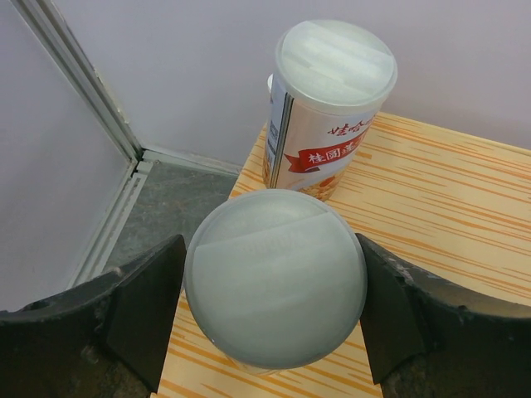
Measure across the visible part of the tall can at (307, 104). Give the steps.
Physical span: about 6.0 cm
Edges: (271, 96), (372, 120)
Span in the image = sqrt((372 - 271)^2 + (120 - 96)^2) = 104 px
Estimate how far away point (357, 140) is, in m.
0.202
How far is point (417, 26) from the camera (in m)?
0.322
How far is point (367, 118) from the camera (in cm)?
18.4
